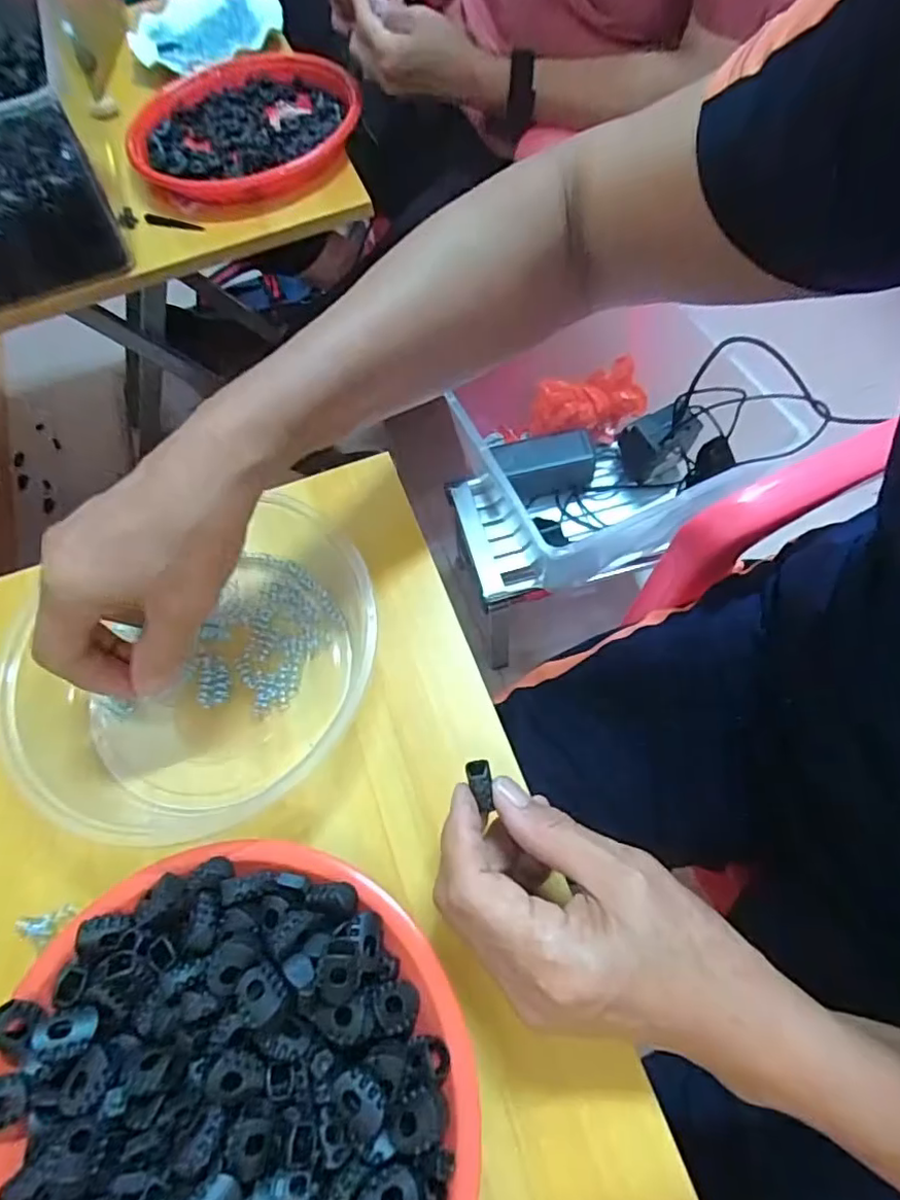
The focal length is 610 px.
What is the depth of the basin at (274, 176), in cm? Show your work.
Endpoints: (131, 167), (358, 90)
Physical size ~ 25.7 cm
Size in the image = sqrt((358 - 131)**2 + (167 - 90)**2) = 240 px
Depth = focal length * physical size / size in the image = 610 * 25.7 / 240 = 65.3 cm
